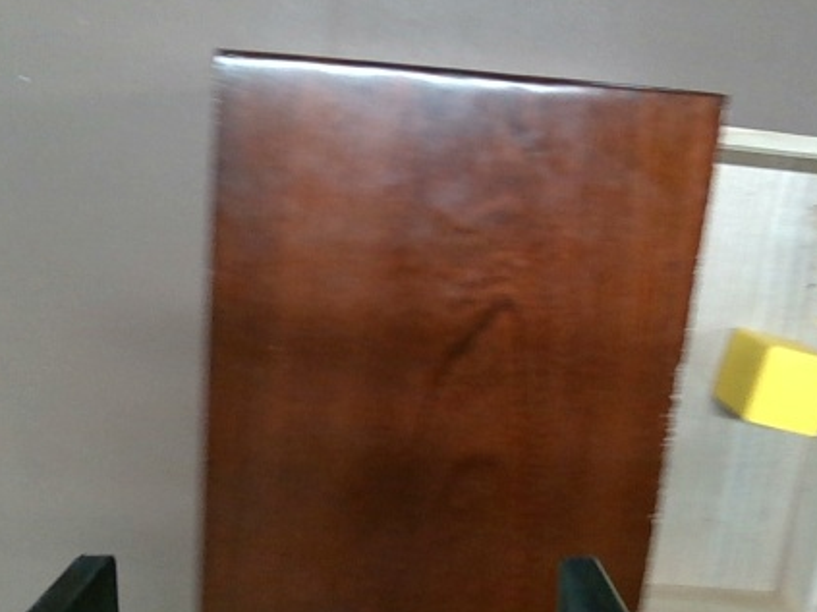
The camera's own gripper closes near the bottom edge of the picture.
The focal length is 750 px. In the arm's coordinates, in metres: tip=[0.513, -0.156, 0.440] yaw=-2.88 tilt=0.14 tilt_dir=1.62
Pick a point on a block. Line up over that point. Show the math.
Block: pixel (777, 383)
Where the gripper would land: (379, 318)
Error right in the picture: about 0.234 m
Error up in the picture: about -0.053 m
Picture right, in the arm's axes = (cos(yaw), sin(yaw)) = (cos(-2.88), sin(-2.88)) = (-0.966, -0.259)
Picture up, in the arm's axes = (-sin(yaw), cos(yaw)) = (0.259, -0.966)
Move = error right * picture right + error up * picture up = 0.234 * (-0.966, -0.259) + (-0.053) * (0.259, -0.966) = (-0.240, -0.009) m
Goal = tip + move = (0.513, -0.156) + (-0.240, -0.009) = (0.273, -0.165) m
Length of the move = sqrt((-0.240)^2 + (-0.009)^2) = 0.240 m
Lined up before the move (within 0.02 m)? 0.240 >= 0.02, so no
